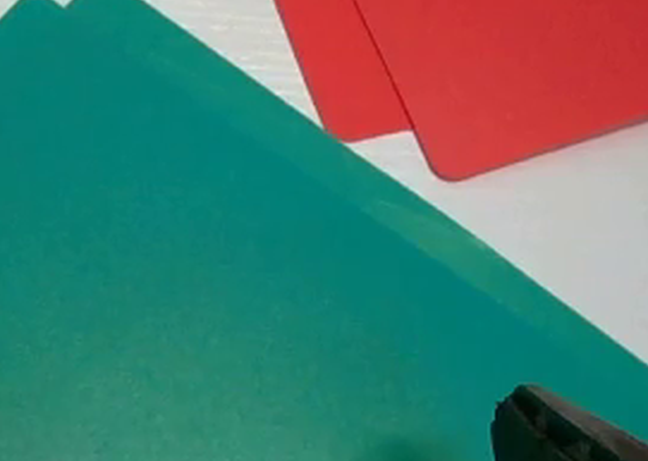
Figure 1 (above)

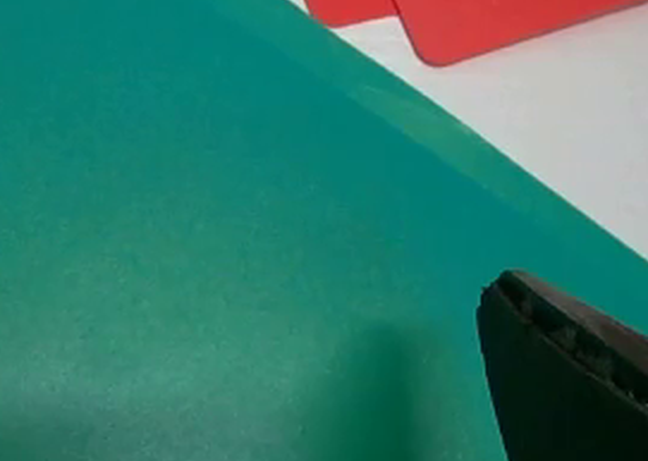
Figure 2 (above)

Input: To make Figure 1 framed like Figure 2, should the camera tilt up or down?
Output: Down
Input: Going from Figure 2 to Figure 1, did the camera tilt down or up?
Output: Up
